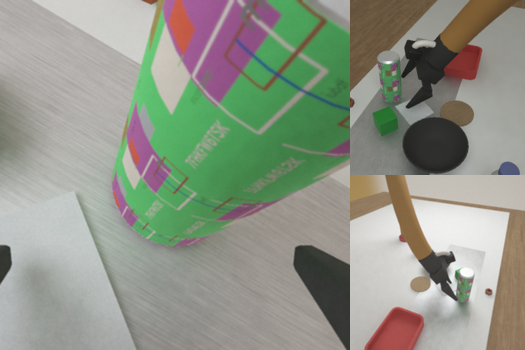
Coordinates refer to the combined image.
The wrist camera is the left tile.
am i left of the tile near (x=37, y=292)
No.

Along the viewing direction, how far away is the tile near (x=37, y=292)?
0.142 m.

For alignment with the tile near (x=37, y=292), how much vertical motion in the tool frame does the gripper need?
Down by 0.018 m.

